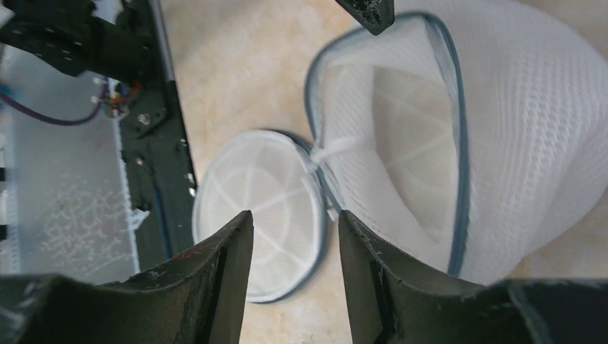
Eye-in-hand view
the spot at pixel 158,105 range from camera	37.6 centimetres.
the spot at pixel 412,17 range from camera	18.0 centimetres.
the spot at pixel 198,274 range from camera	7.5 centimetres.
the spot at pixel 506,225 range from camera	15.5 centimetres.
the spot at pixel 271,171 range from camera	28.5 centimetres.
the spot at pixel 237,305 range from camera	11.0 centimetres.
